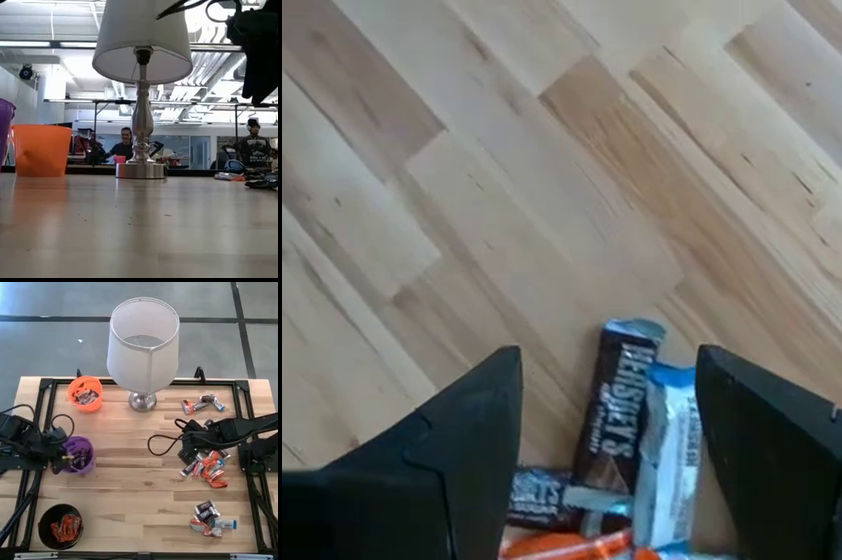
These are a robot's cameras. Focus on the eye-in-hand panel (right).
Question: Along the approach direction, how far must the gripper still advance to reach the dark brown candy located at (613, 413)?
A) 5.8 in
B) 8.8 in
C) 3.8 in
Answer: C

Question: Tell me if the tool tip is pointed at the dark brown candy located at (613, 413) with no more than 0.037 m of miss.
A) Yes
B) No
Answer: B

